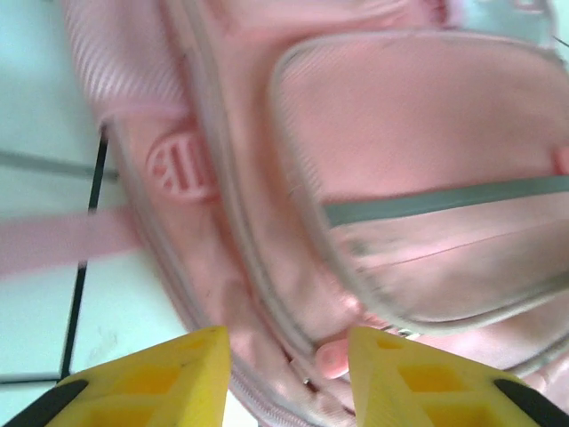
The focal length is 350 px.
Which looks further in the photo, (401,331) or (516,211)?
(516,211)

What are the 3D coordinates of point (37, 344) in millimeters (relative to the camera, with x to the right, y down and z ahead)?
(-110, 58, 156)

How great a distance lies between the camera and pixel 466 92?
0.657 ft

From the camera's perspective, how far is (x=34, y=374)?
154 mm

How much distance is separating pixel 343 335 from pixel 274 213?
6.2 cm

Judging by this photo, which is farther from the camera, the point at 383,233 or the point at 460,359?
the point at 383,233

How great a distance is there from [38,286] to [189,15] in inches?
5.70

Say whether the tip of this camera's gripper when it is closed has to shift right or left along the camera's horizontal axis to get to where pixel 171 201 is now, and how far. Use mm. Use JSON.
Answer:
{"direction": "left", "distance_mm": 54}

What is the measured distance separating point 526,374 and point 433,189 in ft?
0.330

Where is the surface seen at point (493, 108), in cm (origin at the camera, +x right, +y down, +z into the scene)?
(12.5, -6.4, 20.7)

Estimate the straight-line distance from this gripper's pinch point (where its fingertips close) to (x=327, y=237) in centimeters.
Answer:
5.1

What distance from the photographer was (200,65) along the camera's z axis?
16.1cm

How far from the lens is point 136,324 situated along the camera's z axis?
17.6 centimetres

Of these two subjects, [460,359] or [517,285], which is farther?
[517,285]

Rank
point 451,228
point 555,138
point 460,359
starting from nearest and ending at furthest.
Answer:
point 460,359, point 451,228, point 555,138

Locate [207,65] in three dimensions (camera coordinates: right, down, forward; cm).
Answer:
(-3.4, -6.8, 15.9)

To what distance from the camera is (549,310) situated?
0.180m

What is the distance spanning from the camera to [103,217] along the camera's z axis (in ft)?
0.583

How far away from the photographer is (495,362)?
163mm

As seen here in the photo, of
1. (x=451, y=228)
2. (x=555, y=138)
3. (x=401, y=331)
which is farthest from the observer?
(x=555, y=138)

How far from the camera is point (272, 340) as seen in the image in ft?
0.519

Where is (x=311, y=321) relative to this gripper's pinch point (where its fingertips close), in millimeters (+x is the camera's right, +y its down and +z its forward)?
(11, 12, 59)

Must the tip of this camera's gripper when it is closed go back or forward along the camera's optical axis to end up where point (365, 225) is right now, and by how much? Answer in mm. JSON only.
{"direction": "forward", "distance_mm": 49}

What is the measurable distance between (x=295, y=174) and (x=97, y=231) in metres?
0.106

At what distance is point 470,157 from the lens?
187mm

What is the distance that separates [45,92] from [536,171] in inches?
10.86
